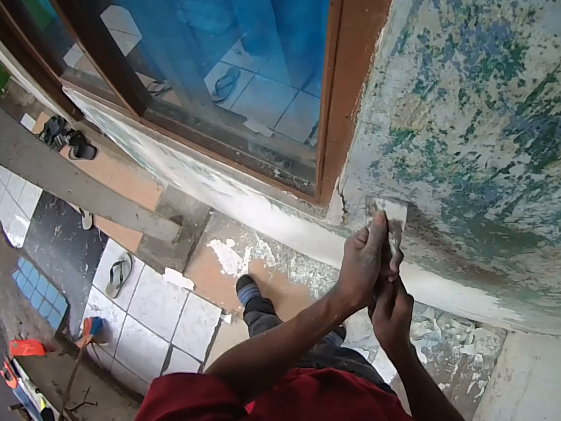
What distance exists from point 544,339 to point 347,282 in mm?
1222

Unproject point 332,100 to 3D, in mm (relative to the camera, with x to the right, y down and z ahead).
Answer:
(45, -99, 261)

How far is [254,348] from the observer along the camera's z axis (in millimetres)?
374

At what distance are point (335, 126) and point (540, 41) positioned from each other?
0.730 ft

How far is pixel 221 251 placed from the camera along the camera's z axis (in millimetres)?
1509

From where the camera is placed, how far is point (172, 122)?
65.6 cm

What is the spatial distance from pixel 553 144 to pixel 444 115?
8.0 cm

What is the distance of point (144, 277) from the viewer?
1.53 meters

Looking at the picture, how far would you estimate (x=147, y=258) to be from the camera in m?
1.55

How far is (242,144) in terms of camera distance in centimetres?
61.6

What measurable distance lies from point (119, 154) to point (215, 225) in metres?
0.79

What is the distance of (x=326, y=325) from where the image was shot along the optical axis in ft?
1.22

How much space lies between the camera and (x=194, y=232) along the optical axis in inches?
58.88

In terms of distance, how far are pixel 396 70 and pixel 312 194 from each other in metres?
0.42

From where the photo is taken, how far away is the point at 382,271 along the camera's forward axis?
1.213 feet

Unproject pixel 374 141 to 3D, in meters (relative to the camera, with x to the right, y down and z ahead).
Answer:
(0.082, -0.061, 0.255)

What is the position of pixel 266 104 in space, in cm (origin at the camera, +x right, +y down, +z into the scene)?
(-9.5, -61.0, 171.1)
